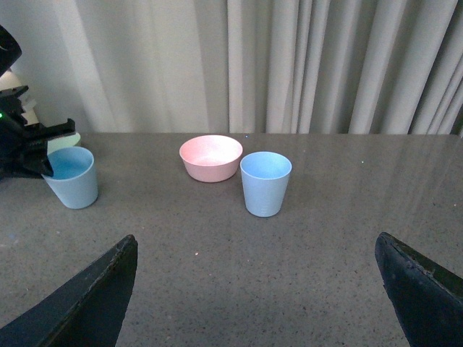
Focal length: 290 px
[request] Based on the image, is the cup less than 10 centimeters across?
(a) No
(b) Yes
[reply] b
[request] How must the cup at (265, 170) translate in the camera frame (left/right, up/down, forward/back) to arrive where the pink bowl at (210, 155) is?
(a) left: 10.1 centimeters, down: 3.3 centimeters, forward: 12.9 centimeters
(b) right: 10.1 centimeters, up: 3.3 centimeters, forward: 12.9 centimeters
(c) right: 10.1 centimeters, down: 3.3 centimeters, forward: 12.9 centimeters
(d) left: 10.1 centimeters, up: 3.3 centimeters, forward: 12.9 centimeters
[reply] d
